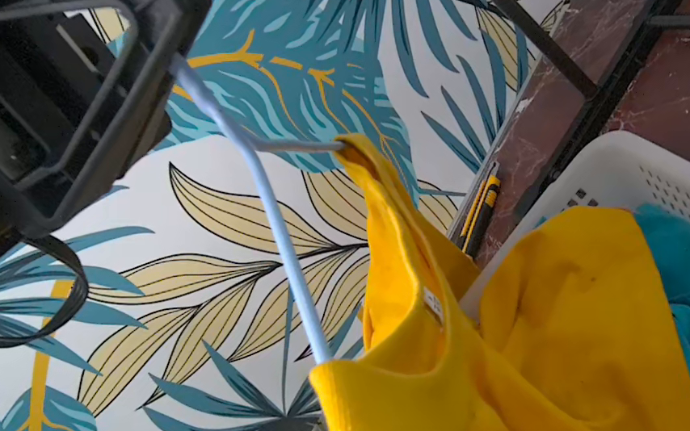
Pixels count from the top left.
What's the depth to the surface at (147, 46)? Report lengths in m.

Approximately 0.161m.

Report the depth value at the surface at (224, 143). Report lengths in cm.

Approximately 73.7cm.

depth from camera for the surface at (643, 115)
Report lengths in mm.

Approximately 528mm.

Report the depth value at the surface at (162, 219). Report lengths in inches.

Approximately 28.6in.

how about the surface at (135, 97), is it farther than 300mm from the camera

No.

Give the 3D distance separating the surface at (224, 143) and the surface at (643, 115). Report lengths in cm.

Approximately 49.6cm.

